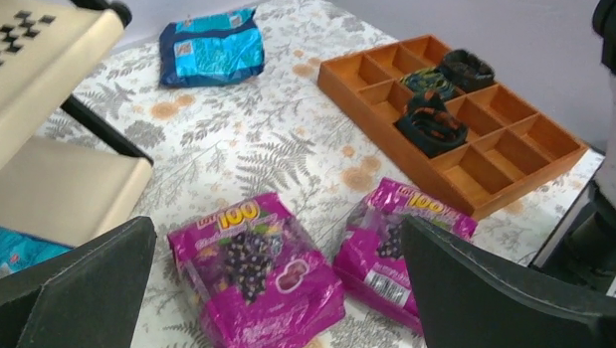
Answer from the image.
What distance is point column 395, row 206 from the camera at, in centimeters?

That's 53.1 centimeters.

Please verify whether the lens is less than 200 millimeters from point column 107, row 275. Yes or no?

yes

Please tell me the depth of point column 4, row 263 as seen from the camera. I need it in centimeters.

About 37.6 centimeters from the camera.

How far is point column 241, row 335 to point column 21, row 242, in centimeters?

About 23.3 centimeters.

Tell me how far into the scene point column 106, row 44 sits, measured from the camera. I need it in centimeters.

Around 37.7 centimeters.

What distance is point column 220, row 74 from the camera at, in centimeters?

Somewhere near 69.7 centimeters.

